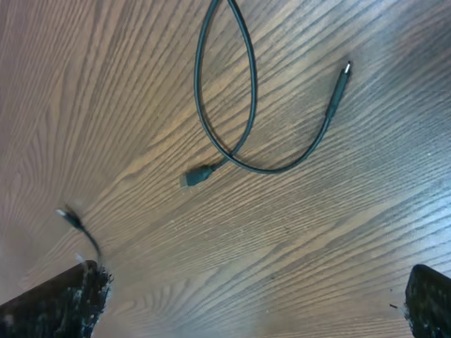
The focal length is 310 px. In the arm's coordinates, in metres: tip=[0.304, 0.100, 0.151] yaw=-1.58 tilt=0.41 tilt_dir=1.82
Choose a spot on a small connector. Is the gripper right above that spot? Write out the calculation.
Small connector: pixel (199, 174)
Spot straight below the gripper: (348, 113)
Offset right in the picture ≈ -0.136 m
Offset up in the picture ≈ -0.086 m
Picture right, in the arm's axes = (cos(yaw), sin(yaw)) = (cos(-1.58), sin(-1.58)) = (-0.009, -1.000)
Picture up, in the arm's axes = (-sin(yaw), cos(yaw)) = (1.000, -0.009)
Move = offset right × picture right + offset up × picture up = -0.136 × (-0.009, -1.000) + (-0.086) × (1.000, -0.009) = (-0.085, 0.137) m
Target = tip + move = (0.304, 0.100) + (-0.085, 0.137) = (0.219, 0.237) m
Distance to move = √((-0.085)² + 0.137²) = 0.161 m
Lined up (within 0.02 m)? 0.161 ≥ 0.02, so no
